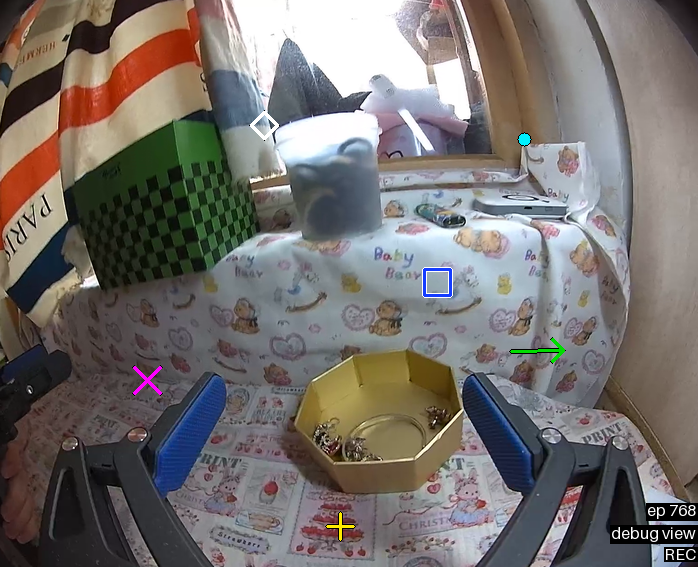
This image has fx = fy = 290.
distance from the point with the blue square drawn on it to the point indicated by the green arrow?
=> 7.1 inches.
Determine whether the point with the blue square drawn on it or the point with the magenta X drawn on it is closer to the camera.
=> The point with the blue square drawn on it.
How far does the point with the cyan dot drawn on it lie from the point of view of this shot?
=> 11.8 inches.
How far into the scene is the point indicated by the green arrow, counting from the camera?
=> 9.4 inches.
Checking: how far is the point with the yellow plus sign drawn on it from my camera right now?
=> 5.2 inches.
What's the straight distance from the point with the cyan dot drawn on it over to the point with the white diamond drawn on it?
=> 13.2 inches.
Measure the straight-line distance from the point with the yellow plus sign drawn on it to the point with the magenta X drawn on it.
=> 12.4 inches.
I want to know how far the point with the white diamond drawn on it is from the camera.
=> 9.9 inches.
